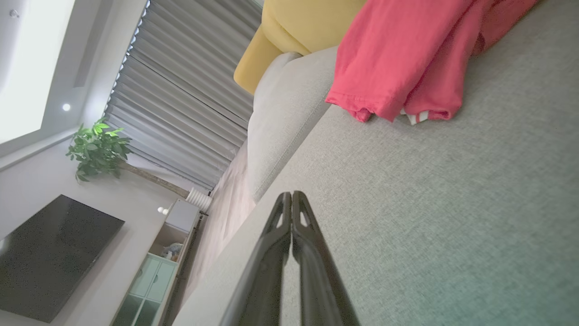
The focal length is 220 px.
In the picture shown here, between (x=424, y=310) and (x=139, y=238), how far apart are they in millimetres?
3154

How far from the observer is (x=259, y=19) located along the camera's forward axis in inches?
116.19

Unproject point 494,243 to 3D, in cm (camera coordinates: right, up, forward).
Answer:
(10.4, -3.2, 10.9)

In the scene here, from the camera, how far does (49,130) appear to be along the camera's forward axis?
2758mm

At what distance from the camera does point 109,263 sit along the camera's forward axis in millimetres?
2196

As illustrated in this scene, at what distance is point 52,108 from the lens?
8.674ft

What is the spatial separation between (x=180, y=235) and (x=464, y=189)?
3.003 m

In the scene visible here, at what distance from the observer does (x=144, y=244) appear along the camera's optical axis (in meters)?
2.587

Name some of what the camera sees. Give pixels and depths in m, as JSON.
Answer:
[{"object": "plant", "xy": [97, 146], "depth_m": 2.708}, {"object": "striped tag", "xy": [412, 117], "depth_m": 0.186}, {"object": "dark screen", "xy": [54, 257], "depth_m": 1.859}]

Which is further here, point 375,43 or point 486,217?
point 375,43

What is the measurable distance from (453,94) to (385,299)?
5.87 inches

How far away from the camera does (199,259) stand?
2292 millimetres

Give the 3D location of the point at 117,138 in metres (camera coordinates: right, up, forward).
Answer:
(-2.287, 0.562, 2.895)

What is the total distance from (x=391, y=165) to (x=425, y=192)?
1.62 inches

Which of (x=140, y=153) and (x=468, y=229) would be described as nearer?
(x=468, y=229)

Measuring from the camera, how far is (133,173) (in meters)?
3.157

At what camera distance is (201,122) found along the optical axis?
3.545 meters

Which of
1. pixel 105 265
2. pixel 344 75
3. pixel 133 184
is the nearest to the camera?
pixel 344 75
